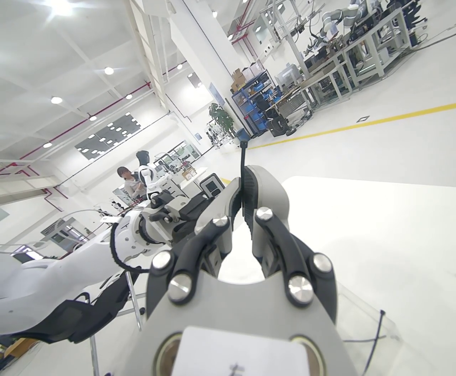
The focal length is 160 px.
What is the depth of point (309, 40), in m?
3.543
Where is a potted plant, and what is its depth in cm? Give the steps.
Location: (221, 116)
Opposite edges: (210, 105), (234, 132)
Size in the image = sqrt((234 - 210)^2 + (132 - 105)^2) = 36 px
Real size: about 121.5 cm
Depth = focal length * real size / size in the image = 160 * 121.5 / 36 = 540.0 cm
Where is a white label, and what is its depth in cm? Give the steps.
Location: (206, 351)
Opposite edges: (178, 351), (305, 351)
Size in the image = 305 - 178 = 127 px
Real size: about 3.5 cm
Depth = focal length * real size / size in the image = 160 * 3.5 / 127 = 4.4 cm
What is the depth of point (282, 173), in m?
2.356
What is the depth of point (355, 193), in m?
0.443
